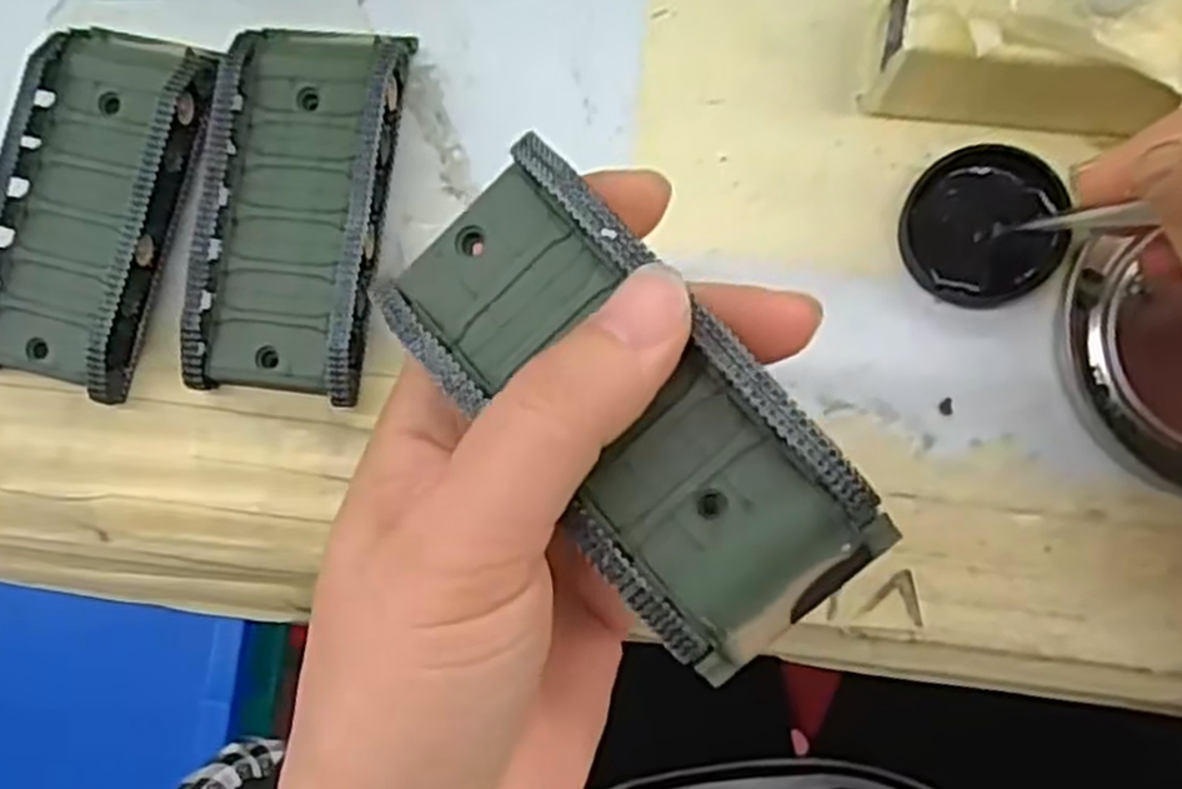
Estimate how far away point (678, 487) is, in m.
0.159
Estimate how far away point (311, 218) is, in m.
0.227
